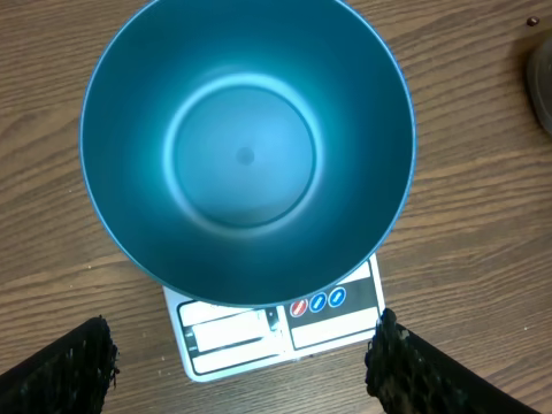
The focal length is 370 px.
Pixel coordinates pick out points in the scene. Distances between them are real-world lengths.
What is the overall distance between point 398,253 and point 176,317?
0.577ft

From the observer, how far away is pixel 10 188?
0.263m

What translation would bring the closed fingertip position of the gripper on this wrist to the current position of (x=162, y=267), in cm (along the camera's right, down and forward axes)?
(-5.0, -0.3, 9.3)

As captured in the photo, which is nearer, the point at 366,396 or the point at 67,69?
the point at 67,69

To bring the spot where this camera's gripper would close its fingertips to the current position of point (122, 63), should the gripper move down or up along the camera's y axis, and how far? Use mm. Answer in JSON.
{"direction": "up", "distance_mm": 107}

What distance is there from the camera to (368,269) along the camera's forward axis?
275mm

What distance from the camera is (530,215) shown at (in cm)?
31.5

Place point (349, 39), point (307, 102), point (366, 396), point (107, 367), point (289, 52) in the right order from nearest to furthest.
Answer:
point (107, 367) → point (349, 39) → point (289, 52) → point (307, 102) → point (366, 396)

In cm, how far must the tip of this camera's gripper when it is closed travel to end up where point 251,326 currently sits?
17.9

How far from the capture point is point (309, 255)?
22.0 centimetres

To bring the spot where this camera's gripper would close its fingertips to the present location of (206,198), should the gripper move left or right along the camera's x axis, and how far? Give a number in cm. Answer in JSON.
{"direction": "left", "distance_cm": 3.9}

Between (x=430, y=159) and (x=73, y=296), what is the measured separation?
0.296m

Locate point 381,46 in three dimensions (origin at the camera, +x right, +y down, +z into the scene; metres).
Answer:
(0.053, -0.081, 0.192)

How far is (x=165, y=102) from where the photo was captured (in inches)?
9.08

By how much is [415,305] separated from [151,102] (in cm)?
24.6

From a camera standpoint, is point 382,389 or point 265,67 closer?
point 382,389

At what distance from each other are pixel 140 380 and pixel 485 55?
0.373 m

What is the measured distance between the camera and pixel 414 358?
81 mm

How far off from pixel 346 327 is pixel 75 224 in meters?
0.215

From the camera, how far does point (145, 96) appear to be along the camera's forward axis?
0.215 meters

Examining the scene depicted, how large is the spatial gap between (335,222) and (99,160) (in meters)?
0.139

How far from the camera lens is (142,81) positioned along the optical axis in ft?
0.678

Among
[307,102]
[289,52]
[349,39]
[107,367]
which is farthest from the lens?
[307,102]

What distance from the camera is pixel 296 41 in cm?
22.2

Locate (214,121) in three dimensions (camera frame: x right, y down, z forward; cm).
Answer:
(-4.2, -5.8, 25.0)

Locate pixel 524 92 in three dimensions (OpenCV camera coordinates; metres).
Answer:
(0.203, -0.093, 0.317)

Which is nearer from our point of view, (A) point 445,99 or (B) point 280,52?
(B) point 280,52
